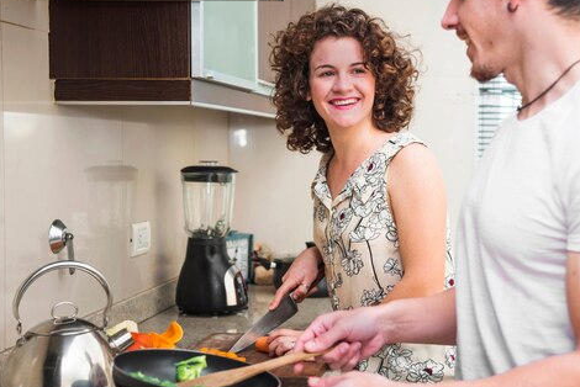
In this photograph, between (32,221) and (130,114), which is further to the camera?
(130,114)

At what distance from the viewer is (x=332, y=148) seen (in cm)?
205

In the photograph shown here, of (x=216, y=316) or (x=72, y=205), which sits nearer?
(x=72, y=205)

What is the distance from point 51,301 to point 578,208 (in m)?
1.27

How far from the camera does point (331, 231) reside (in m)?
1.80

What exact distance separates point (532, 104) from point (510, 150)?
0.06m

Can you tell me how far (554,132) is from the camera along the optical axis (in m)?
0.92

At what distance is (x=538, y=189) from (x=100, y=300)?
138cm

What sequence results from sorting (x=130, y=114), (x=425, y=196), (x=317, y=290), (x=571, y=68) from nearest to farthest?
1. (x=571, y=68)
2. (x=425, y=196)
3. (x=130, y=114)
4. (x=317, y=290)

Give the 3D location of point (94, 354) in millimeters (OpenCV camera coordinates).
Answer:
(-305, 251, 1327)

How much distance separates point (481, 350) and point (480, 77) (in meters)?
0.34

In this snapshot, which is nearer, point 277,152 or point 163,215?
point 163,215

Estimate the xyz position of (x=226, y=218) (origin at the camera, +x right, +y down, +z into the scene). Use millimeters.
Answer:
(-187, 74, 2491)

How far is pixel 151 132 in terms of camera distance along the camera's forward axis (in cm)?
234

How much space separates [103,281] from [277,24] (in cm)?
132

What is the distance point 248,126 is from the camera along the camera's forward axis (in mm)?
2995

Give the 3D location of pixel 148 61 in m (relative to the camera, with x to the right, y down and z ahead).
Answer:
(-0.30, -0.28, 1.78)

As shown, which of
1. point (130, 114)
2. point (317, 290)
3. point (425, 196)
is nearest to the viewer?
point (425, 196)

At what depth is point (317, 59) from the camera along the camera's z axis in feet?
6.13

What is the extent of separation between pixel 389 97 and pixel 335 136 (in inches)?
6.2

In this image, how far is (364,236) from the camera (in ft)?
5.60

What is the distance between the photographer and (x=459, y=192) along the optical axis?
111 inches

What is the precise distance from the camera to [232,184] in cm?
252
